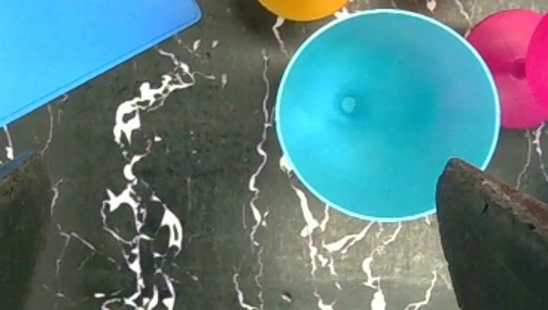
> I wonder if pixel (2, 279) is further away from the camera than pixel (215, 288).
A. Yes
B. No
B.
> Give me the depth of pixel (536, 48).
A. 28 cm
B. 56 cm
A.
> Guess how far pixel (145, 143) is from the lens.
A. 41 cm
B. 29 cm
A.
> Depth check: is pixel (474, 243) in front of pixel (136, 61) from the camera's point of view?
A. No
B. Yes
B.
> Need depth of pixel (116, 149) from the camera.
A. 19 cm
B. 41 cm
B.
